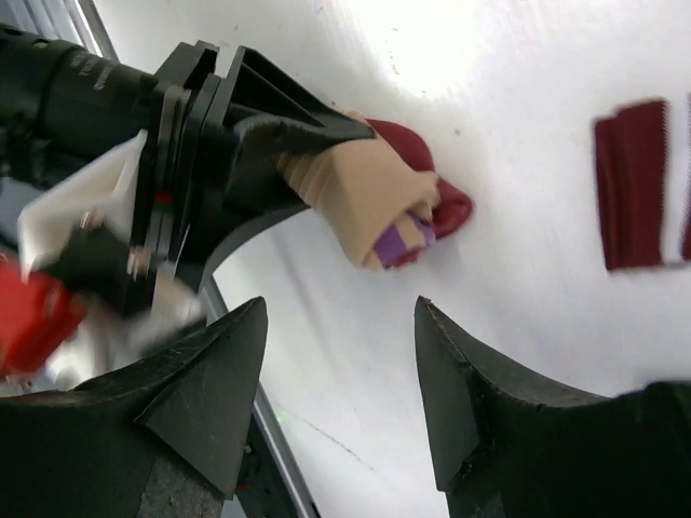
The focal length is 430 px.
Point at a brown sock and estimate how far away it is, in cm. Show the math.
Position in the image: (358, 183)
Edges: (335, 145), (417, 247)
Size in the image = sqrt((417 - 335)^2 + (247 - 145)^2) = 131 px
True size: about 6.2 cm
Distance from the camera = focal length * true size / size in the image = 430 * 6.2 / 131 = 20.4 cm
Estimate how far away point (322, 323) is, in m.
0.313
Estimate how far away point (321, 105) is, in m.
0.220
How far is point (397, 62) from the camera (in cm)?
22.7
